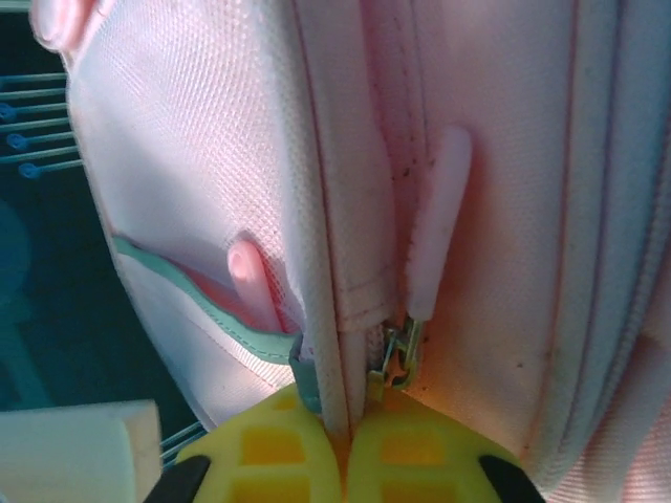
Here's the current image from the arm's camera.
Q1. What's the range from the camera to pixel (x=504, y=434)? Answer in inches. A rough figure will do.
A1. 3 in

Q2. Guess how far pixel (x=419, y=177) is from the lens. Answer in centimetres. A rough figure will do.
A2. 7 cm

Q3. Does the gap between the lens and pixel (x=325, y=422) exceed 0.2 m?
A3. no

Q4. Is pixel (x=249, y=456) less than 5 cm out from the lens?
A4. no

